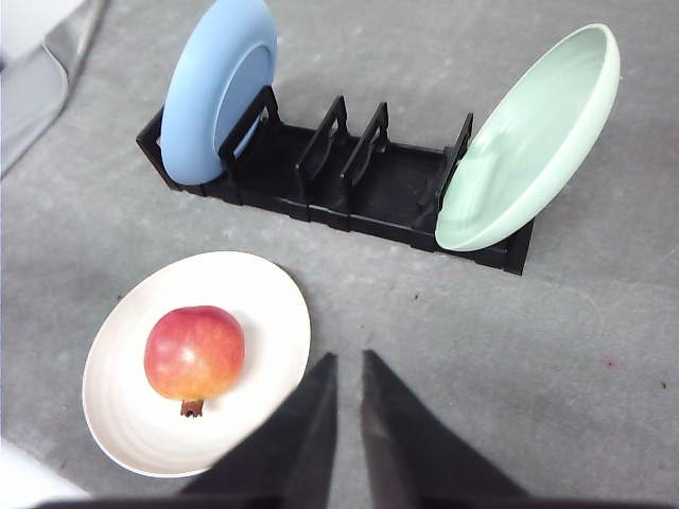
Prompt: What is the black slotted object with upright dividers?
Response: A dish rack

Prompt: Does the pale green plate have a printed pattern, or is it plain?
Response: It's plain

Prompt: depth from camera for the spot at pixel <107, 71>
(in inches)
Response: About 29.1 in

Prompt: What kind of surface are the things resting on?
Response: A flat grey surface

